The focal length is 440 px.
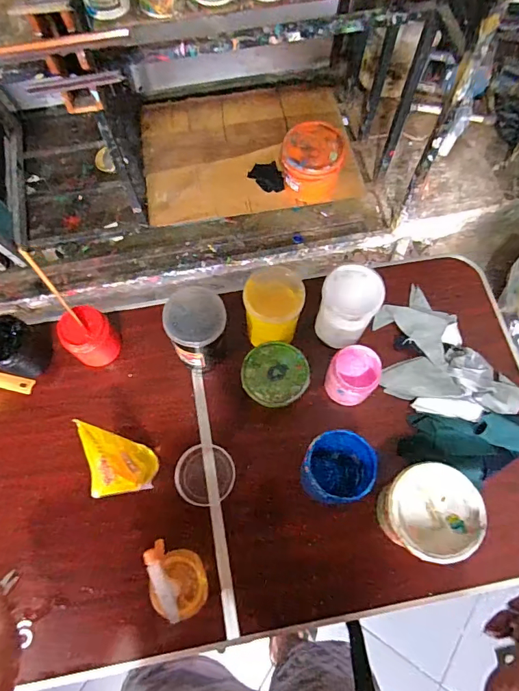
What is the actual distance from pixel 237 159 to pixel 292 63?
0.555 metres

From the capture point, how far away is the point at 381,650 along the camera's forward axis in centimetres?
129.1

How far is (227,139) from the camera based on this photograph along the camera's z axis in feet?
6.171

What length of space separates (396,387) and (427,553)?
0.950ft

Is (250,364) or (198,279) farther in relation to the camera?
(198,279)

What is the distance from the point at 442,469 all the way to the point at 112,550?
1.777 ft

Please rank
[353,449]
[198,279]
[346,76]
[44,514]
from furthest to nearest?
[346,76] → [198,279] → [44,514] → [353,449]

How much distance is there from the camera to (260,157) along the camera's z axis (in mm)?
1713

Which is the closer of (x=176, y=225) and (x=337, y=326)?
(x=337, y=326)

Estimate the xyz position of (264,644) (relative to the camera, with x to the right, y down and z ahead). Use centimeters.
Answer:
(1.5, 87.5, 128.0)

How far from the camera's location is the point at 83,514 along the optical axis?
0.742m

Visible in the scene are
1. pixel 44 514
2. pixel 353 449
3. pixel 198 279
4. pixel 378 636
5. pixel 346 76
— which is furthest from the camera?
pixel 346 76

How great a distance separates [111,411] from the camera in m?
0.804

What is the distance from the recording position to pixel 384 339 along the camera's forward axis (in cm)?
83.4

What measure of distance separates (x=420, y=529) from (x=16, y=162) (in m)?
1.900

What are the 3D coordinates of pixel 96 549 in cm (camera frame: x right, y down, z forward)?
(-27.0, 33.8, 72.6)

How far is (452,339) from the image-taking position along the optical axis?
81.4cm

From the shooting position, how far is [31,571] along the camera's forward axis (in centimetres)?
69.6

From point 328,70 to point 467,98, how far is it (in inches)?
25.22

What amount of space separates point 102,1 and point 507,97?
166.9 cm

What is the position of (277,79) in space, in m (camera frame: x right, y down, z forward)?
(0.079, -1.158, 1.902)

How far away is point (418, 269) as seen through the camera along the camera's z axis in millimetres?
933

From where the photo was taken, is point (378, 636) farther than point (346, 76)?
No
